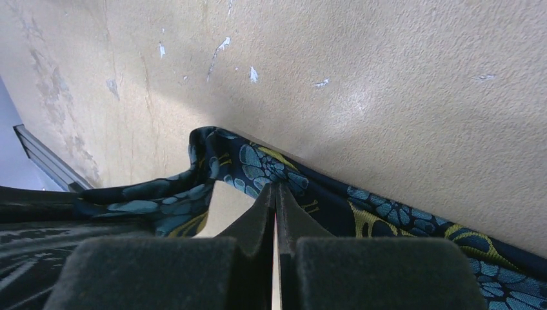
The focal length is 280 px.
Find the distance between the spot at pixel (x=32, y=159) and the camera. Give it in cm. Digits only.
51.9
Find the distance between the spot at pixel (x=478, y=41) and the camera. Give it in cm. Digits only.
8.1
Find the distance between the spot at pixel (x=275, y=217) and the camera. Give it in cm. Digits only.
10.7
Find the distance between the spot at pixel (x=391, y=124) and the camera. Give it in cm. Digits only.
10.6
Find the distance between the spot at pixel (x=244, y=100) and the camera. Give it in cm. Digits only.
14.5
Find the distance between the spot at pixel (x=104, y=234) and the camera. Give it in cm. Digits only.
9.9
